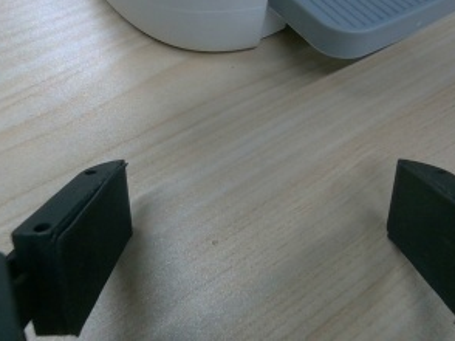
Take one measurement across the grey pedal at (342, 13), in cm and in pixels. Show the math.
True span ~ 6.2 cm
Opposite edges: (277, 13), (449, 13)
Span in pixels = 449 - 277 = 172 px
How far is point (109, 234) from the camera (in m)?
0.078
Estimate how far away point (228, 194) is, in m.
0.112
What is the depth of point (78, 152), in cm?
11.9
